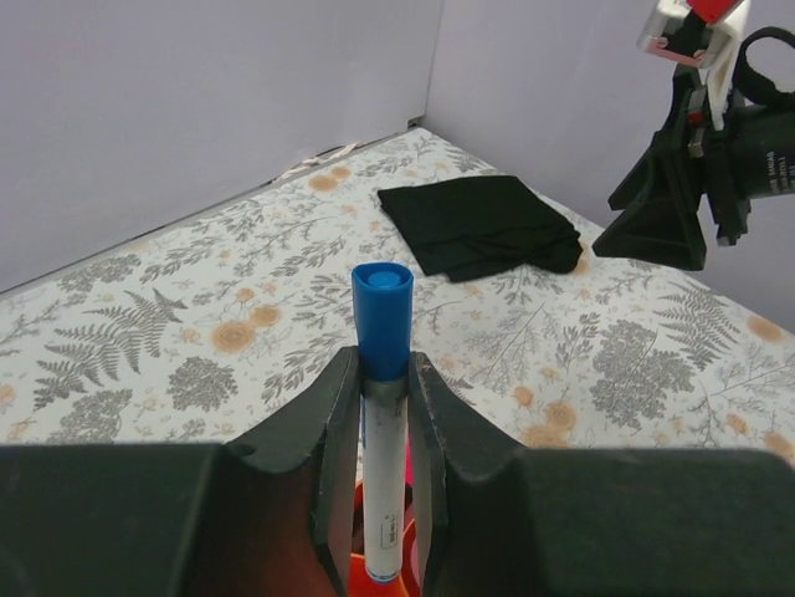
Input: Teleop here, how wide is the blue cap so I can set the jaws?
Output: About 0.6 inches across.
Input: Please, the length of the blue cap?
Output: It's about 1.3 inches long.
